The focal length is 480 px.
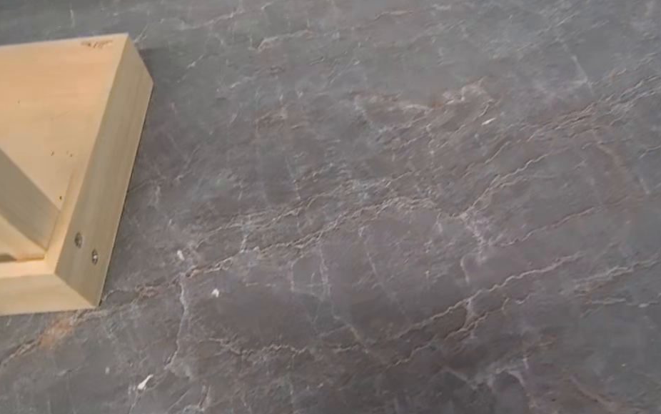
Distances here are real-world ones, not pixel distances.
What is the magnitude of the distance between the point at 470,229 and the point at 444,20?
161 millimetres

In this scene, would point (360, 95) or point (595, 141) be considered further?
point (360, 95)

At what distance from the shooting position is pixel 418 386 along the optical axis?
205mm

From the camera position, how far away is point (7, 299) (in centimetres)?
23.1

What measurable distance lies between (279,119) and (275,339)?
0.430ft

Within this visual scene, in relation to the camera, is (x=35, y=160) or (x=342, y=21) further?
(x=342, y=21)

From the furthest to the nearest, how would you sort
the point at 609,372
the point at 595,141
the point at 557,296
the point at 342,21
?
the point at 342,21 → the point at 595,141 → the point at 557,296 → the point at 609,372

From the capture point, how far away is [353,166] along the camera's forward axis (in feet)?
0.894

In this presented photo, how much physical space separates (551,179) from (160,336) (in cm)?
21.2

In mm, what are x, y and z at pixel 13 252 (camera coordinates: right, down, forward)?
(-141, 19, 217)

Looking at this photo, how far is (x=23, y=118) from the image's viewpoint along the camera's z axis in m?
0.310

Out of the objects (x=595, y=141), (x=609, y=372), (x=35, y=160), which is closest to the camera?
(x=609, y=372)

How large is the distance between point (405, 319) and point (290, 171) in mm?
104

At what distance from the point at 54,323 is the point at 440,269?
19.1 centimetres

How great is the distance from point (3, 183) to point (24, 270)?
3.8cm

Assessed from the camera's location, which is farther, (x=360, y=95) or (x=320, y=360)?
(x=360, y=95)

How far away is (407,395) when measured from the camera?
0.669 ft

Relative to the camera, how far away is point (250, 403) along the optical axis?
0.685ft

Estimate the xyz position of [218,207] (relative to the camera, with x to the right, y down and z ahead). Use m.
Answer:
(-0.061, 0.000, 0.266)

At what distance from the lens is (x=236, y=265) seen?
0.807ft

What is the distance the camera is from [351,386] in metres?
0.208

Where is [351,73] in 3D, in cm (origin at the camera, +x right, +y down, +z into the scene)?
(1.4, -8.2, 31.4)

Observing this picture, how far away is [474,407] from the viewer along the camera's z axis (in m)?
0.198
